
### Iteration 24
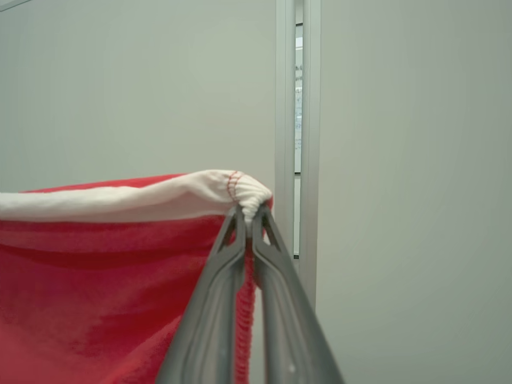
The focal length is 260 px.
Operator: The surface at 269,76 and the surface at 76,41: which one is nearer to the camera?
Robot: The surface at 269,76.
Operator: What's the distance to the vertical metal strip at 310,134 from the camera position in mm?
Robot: Roughly 500 mm.

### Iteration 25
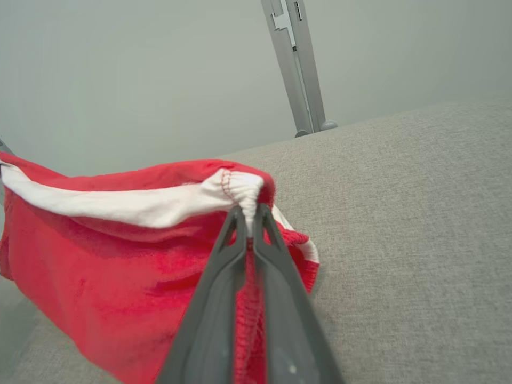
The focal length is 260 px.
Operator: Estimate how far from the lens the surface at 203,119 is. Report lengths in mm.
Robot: Roughly 680 mm.
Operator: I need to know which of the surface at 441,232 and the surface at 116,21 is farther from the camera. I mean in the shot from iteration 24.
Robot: The surface at 116,21.
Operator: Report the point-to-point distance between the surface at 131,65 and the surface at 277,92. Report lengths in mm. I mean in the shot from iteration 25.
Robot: Roughly 361 mm.
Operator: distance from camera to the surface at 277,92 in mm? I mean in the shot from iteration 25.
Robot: Roughly 618 mm.
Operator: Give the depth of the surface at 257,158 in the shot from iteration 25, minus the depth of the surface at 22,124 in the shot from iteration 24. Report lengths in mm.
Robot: -302 mm.
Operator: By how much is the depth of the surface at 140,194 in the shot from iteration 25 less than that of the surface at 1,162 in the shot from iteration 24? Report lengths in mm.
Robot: 544 mm.
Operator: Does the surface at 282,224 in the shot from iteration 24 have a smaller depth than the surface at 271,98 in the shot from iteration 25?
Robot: Yes.
